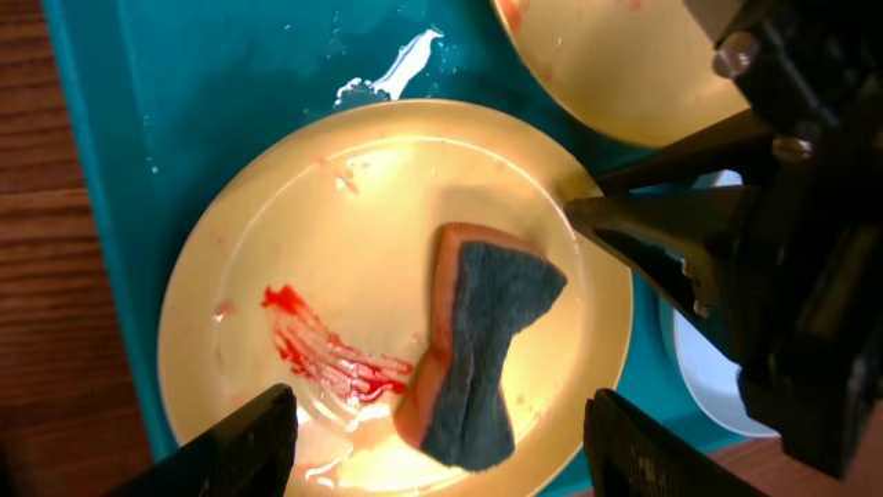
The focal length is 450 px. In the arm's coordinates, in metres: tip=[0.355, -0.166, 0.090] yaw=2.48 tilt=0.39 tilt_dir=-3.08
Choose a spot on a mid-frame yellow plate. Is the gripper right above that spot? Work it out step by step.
Mid-frame yellow plate: at (345, 236)
Spot straight below the gripper: (373, 289)
Offset right in the picture ≈ -0.011 m
Offset up in the picture ≈ 0.022 m
Picture right, in the arm's axes = (cos(yaw), sin(yaw)) = (cos(2.48), sin(2.48)) = (-0.789, 0.614)
Picture up, in the arm's axes = (-sin(yaw), cos(yaw)) = (-0.614, -0.789)
Move = offset right × picture right + offset up × picture up = -0.011 × (-0.789, 0.614) + 0.022 × (-0.614, -0.789) = (-0.005, -0.024) m
Target = tip + move = (0.355, -0.166) + (-0.005, -0.024) = (0.350, -0.190) m
Distance to move = √((-0.005)² + (-0.024)²) = 0.025 m
Lined up (within 0.02 m)? 0.025 ≥ 0.02, so no
